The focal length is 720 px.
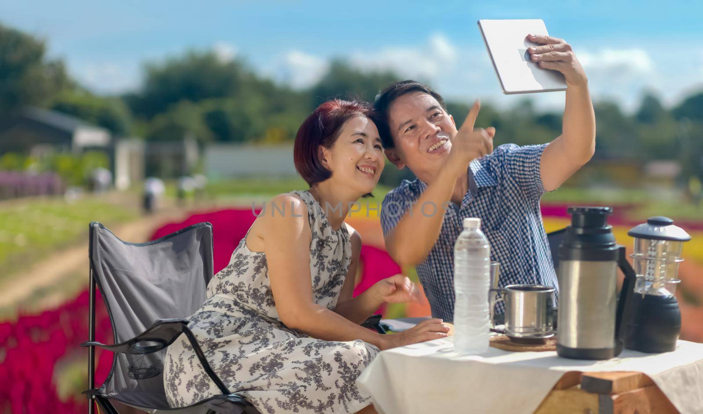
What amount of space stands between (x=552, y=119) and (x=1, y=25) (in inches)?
1732

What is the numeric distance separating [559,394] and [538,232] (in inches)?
51.4

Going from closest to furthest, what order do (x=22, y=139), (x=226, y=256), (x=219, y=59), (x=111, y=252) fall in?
(x=111, y=252), (x=226, y=256), (x=22, y=139), (x=219, y=59)

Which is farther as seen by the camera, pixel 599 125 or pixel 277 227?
pixel 599 125

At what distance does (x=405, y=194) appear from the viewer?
299 cm

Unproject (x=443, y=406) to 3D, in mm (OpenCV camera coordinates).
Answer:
(226, 488, 1770)

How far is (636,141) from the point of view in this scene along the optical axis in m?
48.7

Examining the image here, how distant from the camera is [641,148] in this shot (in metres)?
47.2

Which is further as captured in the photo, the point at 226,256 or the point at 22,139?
the point at 22,139

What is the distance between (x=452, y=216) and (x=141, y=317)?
127 cm

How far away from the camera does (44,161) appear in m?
32.5

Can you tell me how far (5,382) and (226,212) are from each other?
8.49 ft

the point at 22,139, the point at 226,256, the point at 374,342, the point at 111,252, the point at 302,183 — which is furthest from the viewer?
the point at 22,139

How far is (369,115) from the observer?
8.79ft

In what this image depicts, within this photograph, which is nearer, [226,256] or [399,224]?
[399,224]

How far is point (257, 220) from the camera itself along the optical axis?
2.41m

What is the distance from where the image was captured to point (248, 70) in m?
73.0

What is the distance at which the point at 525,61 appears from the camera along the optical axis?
210 cm

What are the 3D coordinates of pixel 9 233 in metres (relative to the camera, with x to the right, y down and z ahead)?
(-7.46, 0.57, 15.78)

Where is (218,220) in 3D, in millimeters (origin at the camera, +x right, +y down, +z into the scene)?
(-922, 96, 5012)

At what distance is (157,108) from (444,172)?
67013 mm

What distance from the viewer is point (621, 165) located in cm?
4053

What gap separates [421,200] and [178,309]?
1214 mm
